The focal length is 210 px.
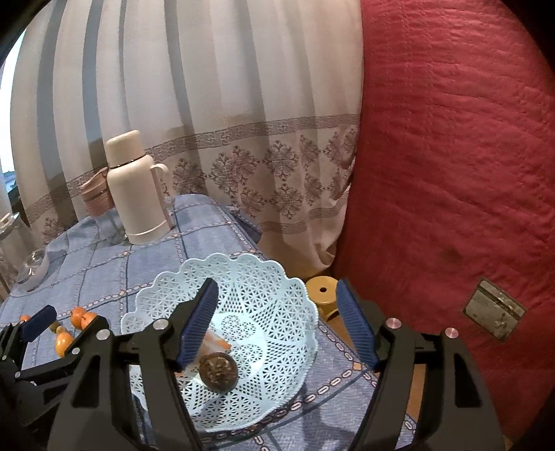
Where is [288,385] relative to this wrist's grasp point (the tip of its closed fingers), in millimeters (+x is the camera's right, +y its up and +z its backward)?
(10, -98, -15)

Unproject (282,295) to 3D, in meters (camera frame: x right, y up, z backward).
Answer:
(0.009, -0.080, -0.239)

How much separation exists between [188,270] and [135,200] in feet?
0.775

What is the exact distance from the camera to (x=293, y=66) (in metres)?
0.617

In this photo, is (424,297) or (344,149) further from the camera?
(344,149)

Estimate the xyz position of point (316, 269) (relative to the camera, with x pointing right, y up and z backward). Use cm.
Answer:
(21.4, -21.6, -106.9)

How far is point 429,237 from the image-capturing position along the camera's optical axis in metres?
0.661

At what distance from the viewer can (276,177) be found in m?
0.762

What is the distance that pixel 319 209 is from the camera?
3.075 ft

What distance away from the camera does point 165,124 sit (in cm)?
54.7

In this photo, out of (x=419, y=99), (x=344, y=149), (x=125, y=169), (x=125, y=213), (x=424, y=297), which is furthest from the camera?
(x=344, y=149)

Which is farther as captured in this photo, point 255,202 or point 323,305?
point 323,305

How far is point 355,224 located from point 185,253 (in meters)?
0.859

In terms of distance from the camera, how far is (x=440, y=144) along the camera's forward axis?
556 mm

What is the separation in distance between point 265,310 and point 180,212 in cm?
39.2

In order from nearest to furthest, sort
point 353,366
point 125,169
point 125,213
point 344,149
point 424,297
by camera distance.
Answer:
point 353,366 < point 125,169 < point 125,213 < point 424,297 < point 344,149

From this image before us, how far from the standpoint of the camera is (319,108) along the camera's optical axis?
2.410 ft

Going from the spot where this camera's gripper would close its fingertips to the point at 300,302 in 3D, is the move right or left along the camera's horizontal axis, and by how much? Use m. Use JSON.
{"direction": "right", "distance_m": 0.026}

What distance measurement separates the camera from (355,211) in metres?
1.003

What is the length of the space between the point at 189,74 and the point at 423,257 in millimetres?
1054

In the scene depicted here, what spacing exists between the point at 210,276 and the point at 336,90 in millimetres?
872

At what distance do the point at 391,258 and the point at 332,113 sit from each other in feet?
2.213

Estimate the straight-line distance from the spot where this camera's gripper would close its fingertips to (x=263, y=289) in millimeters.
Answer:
137

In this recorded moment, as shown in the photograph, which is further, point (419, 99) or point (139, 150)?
point (419, 99)

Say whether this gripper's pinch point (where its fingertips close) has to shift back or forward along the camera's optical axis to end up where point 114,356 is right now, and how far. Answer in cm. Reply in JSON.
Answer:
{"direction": "back", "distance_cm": 8.0}

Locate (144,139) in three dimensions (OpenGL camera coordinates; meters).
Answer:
(-0.388, 0.261, -0.508)

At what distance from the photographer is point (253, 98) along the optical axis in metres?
0.623
